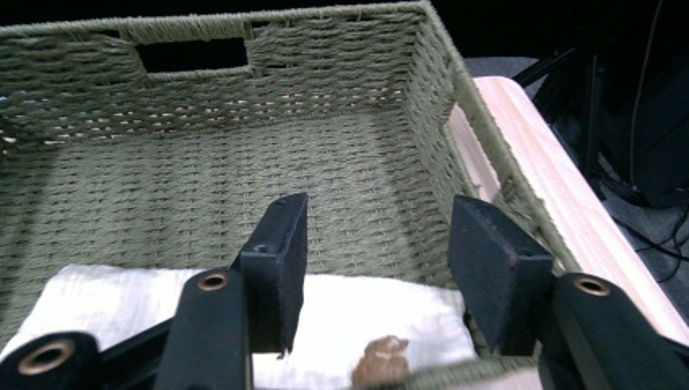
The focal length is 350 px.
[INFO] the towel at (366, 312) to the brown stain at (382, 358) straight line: 3.5 cm
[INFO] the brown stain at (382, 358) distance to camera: 21.3 cm
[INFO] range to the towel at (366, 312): 24.2 cm
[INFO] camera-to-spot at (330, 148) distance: 34.6 cm
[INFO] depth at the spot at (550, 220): 18.1 cm
